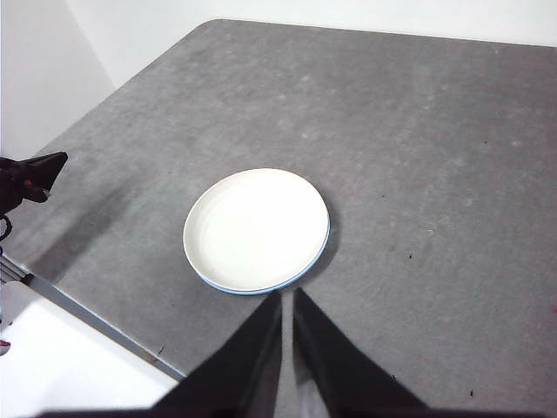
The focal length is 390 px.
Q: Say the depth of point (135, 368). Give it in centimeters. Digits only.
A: 46.7
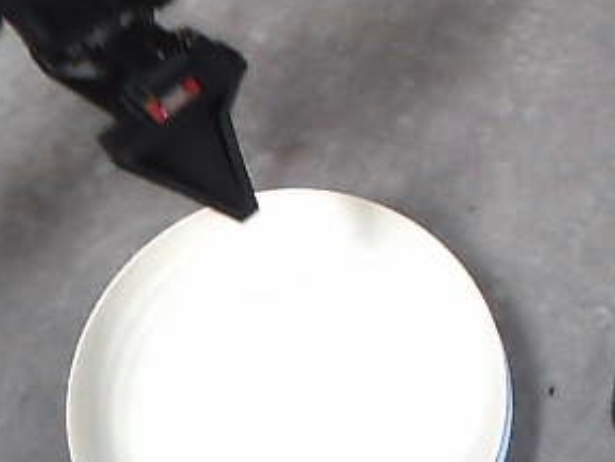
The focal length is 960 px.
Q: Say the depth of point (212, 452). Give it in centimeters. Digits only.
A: 45.7
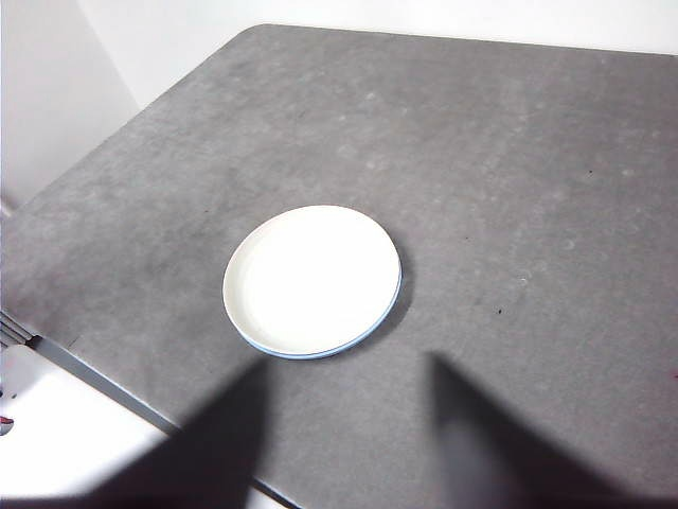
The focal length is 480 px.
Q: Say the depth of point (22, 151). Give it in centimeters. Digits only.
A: 130.7
